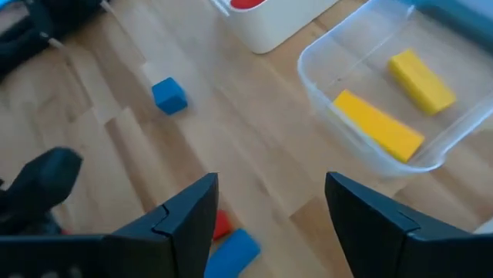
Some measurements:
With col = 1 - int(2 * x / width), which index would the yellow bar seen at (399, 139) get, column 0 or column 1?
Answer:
column 0
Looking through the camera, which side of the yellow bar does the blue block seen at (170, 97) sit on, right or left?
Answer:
left
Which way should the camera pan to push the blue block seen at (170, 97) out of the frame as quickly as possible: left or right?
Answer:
right
